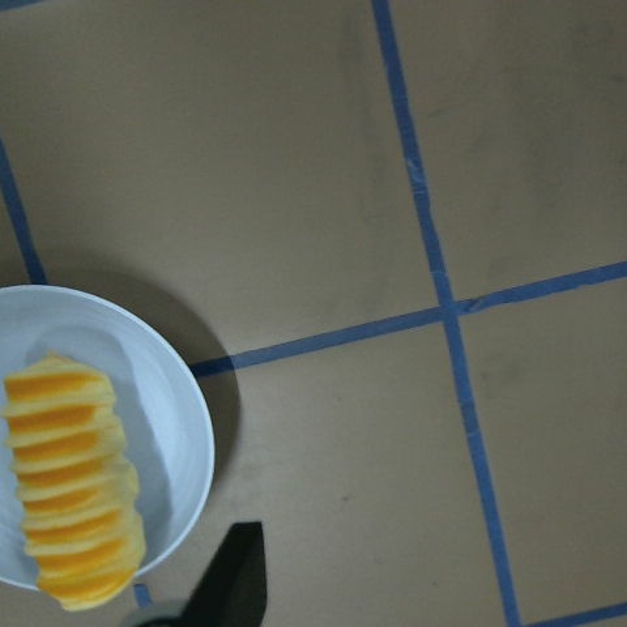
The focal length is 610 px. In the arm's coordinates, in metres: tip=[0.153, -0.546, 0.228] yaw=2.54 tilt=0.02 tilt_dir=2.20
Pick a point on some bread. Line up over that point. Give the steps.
Bread: pixel (71, 477)
Where the gripper would land: (413, 361)
Offset right in the picture: about -0.198 m
Offset up in the picture: about -0.054 m
Picture right, in the arm's axes = (cos(yaw), sin(yaw)) = (cos(2.54), sin(2.54)) = (-0.824, 0.566)
Picture up, in the arm's axes = (-sin(yaw), cos(yaw)) = (-0.566, -0.824)
Move = offset right * picture right + offset up * picture up = -0.198 * (-0.824, 0.566) + (-0.054) * (-0.566, -0.824) = (0.194, -0.068) m
New position = tip + move = (0.153, -0.546) + (0.194, -0.068) = (0.347, -0.614) m
Length of the move = sqrt(0.194^2 + (-0.068)^2) = 0.206 m
Lined up before moving (within 0.02 m)? 0.206 >= 0.02, so no
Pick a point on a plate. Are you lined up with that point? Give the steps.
Plate: pixel (169, 392)
Where the gripper would land: (413, 361)
Offset right in the picture: about -0.156 m
Offset up in the picture: about -0.016 m
Picture right, in the arm's axes = (cos(yaw), sin(yaw)) = (cos(2.54), sin(2.54)) = (-0.824, 0.566)
Picture up, in the arm's axes = (-sin(yaw), cos(yaw)) = (-0.566, -0.824)
Move = offset right * picture right + offset up * picture up = -0.156 * (-0.824, 0.566) + (-0.016) * (-0.566, -0.824) = (0.138, -0.075) m
New position = tip + move = (0.153, -0.546) + (0.138, -0.075) = (0.291, -0.621) m
Length of the move = sqrt(0.138^2 + (-0.075)^2) = 0.157 m
Lined up (within 0.02 m)? 0.157 >= 0.02, so no
